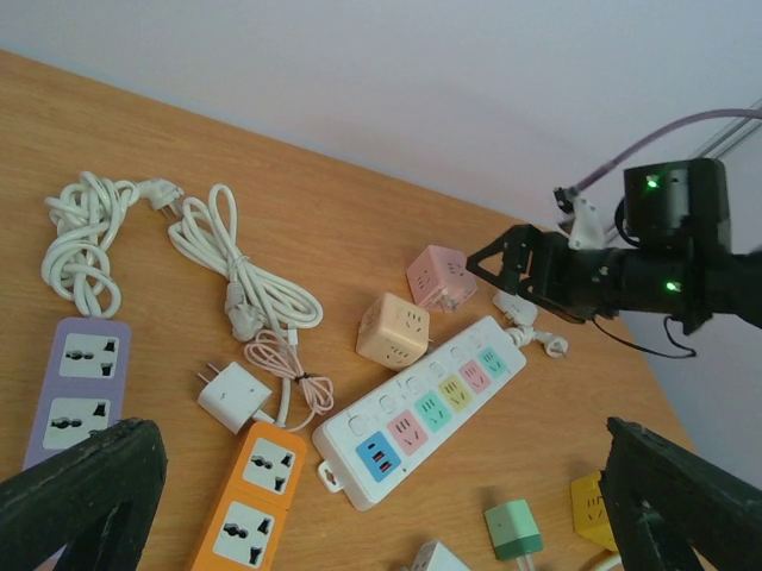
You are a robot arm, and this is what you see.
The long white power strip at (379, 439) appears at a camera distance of 41.1 cm.
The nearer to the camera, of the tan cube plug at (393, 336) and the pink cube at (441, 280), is the tan cube plug.
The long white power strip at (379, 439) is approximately 7.9 cm in width.
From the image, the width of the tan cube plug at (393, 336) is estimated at 7.7 cm.
